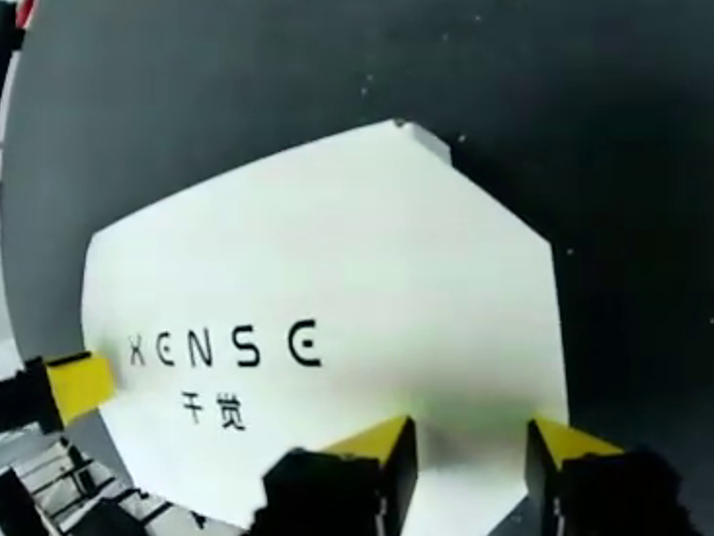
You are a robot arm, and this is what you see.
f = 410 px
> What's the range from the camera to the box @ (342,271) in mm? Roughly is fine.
~118 millimetres
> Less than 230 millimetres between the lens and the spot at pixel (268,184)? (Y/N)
Y
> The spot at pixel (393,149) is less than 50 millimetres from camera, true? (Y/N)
N
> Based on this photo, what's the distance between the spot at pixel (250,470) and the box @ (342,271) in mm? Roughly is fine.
~103 millimetres
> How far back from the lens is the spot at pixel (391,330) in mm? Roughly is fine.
~112 millimetres
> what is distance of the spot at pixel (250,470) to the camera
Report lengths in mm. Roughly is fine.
~157 millimetres
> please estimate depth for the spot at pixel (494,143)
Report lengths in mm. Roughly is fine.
~135 millimetres
